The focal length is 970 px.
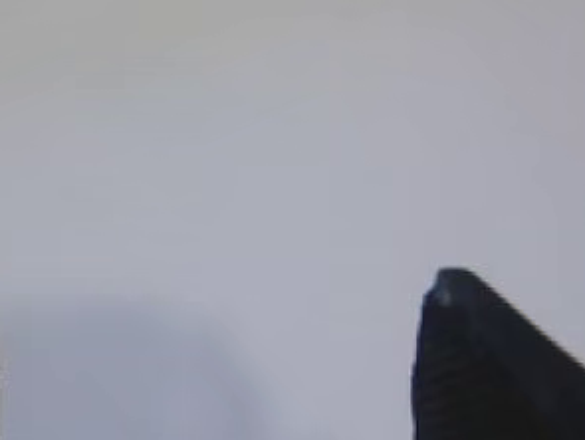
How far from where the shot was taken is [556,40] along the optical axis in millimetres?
532

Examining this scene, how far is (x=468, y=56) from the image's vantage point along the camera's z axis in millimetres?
530

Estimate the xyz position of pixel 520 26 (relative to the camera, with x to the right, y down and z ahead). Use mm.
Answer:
(124, -106, 537)

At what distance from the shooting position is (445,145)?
0.51 metres

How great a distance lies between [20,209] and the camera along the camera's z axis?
50.1cm

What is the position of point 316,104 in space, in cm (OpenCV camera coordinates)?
(1.3, -6.2, 52.1)

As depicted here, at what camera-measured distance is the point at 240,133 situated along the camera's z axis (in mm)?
515

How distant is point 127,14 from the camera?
0.55 metres

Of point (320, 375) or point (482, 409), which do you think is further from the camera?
point (320, 375)

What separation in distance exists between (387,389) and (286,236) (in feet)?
0.28

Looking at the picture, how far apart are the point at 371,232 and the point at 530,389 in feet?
1.31

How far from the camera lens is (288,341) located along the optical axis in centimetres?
47.1

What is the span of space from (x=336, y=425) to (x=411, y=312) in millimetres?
64

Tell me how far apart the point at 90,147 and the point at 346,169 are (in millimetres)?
136

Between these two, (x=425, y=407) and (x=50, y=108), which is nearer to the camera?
(x=425, y=407)

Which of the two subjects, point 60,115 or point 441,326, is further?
point 60,115

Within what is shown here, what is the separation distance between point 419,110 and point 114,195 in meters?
0.17

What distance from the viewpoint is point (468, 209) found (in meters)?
0.49

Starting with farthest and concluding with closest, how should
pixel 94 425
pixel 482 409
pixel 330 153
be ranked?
pixel 330 153
pixel 94 425
pixel 482 409

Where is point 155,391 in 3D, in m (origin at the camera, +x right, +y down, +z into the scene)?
(-0.064, 0.079, 0.463)

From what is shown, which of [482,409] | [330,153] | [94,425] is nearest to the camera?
[482,409]

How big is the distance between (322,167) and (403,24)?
10.0 cm

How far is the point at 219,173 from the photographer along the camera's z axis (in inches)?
19.94
